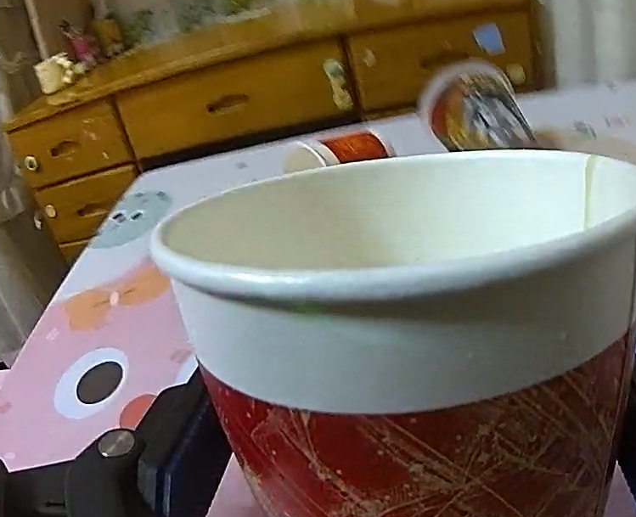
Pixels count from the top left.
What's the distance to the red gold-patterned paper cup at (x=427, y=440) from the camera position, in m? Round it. Around 0.06m.
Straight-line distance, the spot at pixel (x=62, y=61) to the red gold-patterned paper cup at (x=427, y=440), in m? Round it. Just about 1.39m.
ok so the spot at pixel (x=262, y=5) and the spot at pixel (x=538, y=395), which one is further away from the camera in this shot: The spot at pixel (x=262, y=5) is farther.
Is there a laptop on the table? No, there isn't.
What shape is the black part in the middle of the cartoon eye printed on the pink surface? Round
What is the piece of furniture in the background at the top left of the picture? It is a brown wooden cabinet with drawers.
